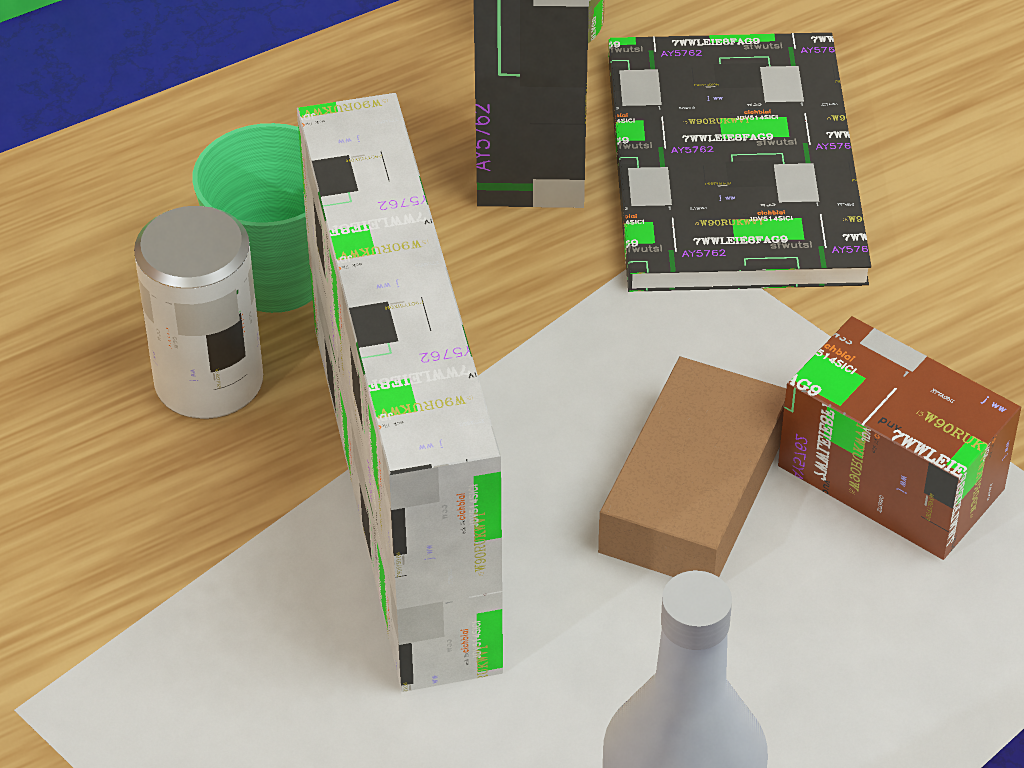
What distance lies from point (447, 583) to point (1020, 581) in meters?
0.343

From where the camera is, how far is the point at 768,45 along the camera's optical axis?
6.040 ft

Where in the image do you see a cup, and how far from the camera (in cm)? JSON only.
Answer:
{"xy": [262, 192], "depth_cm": 171.4}

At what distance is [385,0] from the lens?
311.1 cm

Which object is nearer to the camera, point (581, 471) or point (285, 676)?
point (285, 676)

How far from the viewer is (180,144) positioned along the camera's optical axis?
1804mm

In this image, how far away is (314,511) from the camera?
1596 millimetres

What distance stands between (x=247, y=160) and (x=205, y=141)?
4.64 inches

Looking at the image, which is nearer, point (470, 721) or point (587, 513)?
point (470, 721)

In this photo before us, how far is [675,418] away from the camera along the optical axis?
159.2 cm

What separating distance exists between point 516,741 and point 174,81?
1.664 meters

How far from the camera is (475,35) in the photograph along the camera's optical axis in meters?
1.655

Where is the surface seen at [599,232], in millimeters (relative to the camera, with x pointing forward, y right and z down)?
(1748, 56, -97)

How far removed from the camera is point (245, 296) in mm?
1586

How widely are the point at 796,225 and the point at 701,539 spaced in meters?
0.280

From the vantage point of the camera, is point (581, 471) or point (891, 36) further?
point (891, 36)

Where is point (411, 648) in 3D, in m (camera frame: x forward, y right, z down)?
(1.481, -0.054, 0.143)

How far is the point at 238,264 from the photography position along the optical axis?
5.131 ft
